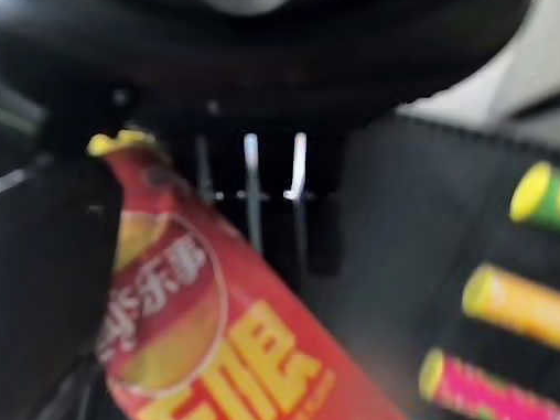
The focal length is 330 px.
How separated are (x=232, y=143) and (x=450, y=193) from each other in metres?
0.545

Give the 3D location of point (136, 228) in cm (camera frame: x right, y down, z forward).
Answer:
(-3.6, 0.5, 8.2)

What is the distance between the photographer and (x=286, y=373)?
9.0 centimetres

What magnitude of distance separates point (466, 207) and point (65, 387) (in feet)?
1.978

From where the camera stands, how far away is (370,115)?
6.9 centimetres

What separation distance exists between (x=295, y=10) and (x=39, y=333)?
72 millimetres

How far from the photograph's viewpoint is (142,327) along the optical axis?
0.273 feet

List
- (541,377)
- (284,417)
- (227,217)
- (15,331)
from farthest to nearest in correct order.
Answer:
(541,377) → (227,217) → (284,417) → (15,331)

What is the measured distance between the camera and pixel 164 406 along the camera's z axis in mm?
82

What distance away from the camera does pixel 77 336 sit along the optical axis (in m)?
0.070

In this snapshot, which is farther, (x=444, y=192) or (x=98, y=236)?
(x=444, y=192)

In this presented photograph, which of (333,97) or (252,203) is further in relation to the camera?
(252,203)

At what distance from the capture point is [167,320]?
3.28 inches

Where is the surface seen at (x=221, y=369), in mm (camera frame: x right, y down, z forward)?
(-15, 40, 82)

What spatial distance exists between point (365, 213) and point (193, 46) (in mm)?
595

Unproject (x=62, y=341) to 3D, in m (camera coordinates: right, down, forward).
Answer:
(-0.045, 0.027, 0.067)

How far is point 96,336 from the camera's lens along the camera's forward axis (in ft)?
0.250

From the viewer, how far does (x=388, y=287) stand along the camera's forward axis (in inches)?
24.41

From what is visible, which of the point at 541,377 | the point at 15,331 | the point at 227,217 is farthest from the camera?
the point at 541,377

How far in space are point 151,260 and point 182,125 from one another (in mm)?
34

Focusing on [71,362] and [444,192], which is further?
[444,192]

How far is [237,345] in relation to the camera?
0.277 ft

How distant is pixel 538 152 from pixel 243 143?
1.872 feet
